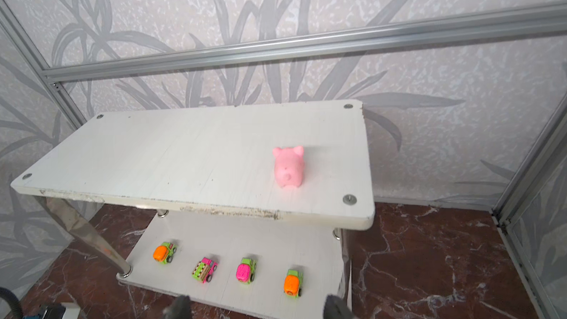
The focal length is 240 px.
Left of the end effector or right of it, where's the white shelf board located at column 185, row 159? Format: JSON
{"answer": "left"}

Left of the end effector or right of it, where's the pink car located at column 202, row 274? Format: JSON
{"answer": "left"}

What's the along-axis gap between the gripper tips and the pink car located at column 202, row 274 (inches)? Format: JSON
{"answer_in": 11.0}

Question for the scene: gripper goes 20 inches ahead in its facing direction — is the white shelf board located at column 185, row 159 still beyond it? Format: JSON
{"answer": false}

